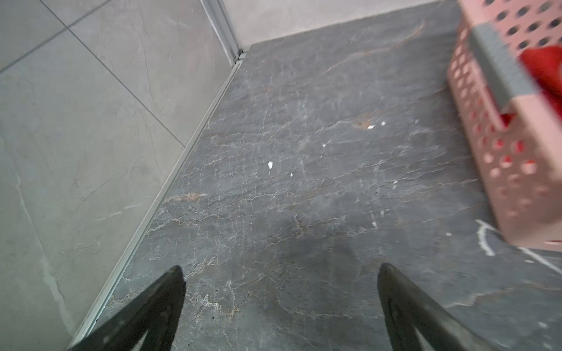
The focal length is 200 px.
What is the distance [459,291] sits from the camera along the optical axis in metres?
0.137

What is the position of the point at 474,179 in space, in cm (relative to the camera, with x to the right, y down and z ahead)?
(16.8, 1.0, 17.0)

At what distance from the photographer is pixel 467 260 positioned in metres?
0.144

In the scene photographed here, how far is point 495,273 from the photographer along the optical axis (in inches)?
5.36

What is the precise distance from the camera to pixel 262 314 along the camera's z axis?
0.547 ft

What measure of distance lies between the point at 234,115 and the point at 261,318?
27.6cm

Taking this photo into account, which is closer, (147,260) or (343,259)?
(343,259)

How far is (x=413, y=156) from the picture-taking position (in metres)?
0.197

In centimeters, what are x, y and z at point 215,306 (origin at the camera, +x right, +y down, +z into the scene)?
(-6.0, 12.1, 18.2)

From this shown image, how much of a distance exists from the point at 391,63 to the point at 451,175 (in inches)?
7.13

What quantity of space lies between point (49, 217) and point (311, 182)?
1.055 feet

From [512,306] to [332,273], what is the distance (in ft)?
0.367

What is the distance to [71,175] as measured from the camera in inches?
10.19

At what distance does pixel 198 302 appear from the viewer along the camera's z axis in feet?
0.621

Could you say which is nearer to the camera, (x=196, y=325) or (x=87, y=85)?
(x=196, y=325)

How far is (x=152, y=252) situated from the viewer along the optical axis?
238 mm

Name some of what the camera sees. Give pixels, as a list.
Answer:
- basket (517,182)

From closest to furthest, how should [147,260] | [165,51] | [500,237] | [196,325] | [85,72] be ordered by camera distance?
[500,237] → [196,325] → [147,260] → [85,72] → [165,51]
